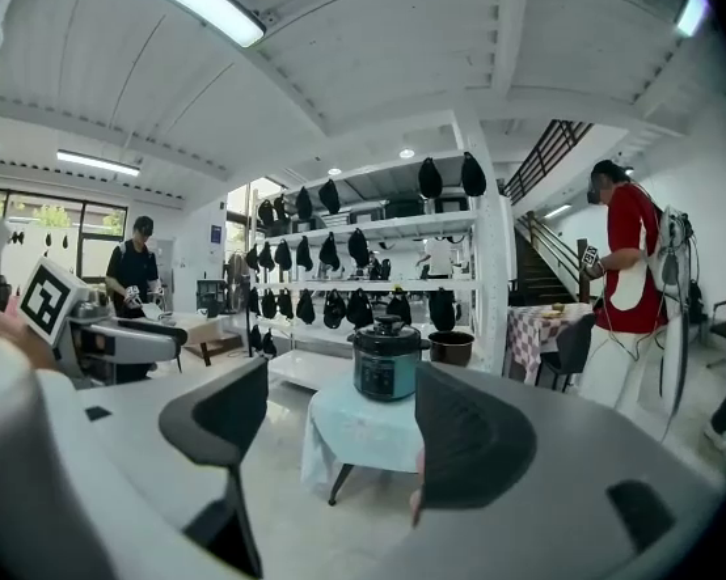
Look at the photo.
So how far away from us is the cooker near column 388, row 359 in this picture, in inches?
24.5
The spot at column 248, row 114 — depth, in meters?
1.441
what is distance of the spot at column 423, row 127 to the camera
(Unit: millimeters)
1636
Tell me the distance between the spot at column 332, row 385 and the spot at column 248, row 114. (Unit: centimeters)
263.5
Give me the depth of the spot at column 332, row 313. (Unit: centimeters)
146.1
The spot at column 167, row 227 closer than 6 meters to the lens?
yes
